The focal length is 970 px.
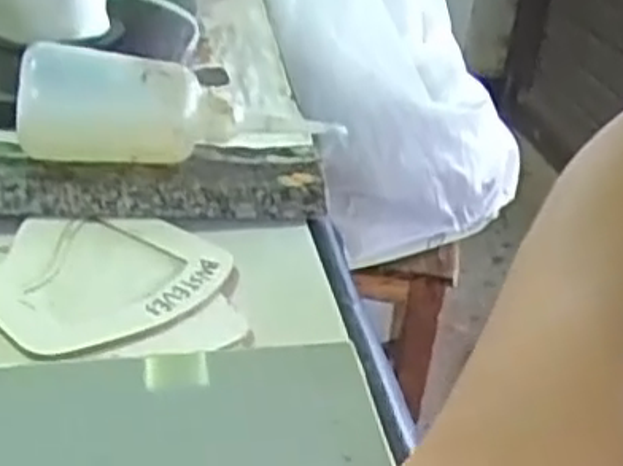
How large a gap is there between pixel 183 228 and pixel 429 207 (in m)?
0.524

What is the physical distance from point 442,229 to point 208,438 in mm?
678

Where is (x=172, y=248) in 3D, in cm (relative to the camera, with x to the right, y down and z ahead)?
(-7.5, 0.9, 52.5)

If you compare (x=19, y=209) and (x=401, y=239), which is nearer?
(x=19, y=209)

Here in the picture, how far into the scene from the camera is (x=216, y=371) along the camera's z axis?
398 millimetres

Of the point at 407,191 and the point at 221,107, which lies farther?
the point at 407,191

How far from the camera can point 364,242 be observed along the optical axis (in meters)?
0.999

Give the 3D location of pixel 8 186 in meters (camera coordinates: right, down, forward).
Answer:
(-0.168, -0.025, 0.538)

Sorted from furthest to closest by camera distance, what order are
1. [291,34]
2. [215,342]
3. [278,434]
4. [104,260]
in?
[291,34] → [104,260] → [215,342] → [278,434]

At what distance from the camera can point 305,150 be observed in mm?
628

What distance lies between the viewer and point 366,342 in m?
0.466

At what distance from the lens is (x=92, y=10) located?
717 mm

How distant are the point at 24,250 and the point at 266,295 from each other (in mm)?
144

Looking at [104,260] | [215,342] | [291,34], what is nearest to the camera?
[215,342]

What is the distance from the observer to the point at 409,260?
40.62 inches

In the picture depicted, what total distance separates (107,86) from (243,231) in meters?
0.115

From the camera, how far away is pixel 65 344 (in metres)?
0.434

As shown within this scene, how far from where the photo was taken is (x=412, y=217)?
1.029 meters

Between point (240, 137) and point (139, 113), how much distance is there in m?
0.062

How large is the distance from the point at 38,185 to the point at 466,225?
601 mm

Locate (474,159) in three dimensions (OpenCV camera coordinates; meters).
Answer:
(0.172, -0.077, 1.024)

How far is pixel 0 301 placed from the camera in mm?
467

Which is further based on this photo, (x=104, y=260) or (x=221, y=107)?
(x=221, y=107)
